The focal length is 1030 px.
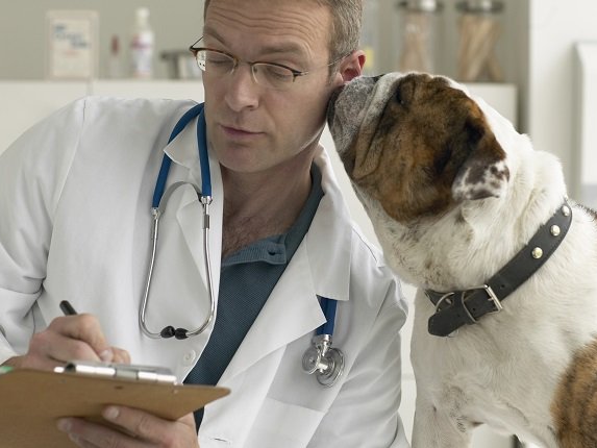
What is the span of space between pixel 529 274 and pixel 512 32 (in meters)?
1.80

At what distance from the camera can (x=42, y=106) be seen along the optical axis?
282 cm

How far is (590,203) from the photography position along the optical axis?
9.04ft

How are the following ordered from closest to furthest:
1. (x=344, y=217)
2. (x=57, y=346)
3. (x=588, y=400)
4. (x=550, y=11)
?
(x=57, y=346)
(x=588, y=400)
(x=344, y=217)
(x=550, y=11)

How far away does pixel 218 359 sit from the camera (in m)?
1.50

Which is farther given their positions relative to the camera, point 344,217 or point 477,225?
point 344,217

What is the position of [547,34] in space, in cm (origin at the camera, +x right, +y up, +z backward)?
(68, 52, -279)

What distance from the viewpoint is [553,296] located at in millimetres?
1338

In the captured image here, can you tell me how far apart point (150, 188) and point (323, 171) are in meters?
0.29

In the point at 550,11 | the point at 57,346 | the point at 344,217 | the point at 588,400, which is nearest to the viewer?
the point at 57,346

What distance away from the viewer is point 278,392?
1.52 meters

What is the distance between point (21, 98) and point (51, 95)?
0.28 ft

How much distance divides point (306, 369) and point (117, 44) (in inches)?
68.6

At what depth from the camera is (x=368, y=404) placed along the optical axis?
1572 millimetres

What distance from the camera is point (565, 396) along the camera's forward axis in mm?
1315

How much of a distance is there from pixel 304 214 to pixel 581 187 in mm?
1361

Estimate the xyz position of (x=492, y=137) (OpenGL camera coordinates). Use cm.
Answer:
(25, 11, -132)

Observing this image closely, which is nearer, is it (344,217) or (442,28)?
(344,217)

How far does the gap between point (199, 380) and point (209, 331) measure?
10 centimetres

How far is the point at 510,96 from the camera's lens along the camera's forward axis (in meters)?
2.84

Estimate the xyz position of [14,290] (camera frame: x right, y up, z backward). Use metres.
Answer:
(-0.39, -0.09, -1.43)

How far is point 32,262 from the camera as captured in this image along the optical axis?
4.73ft
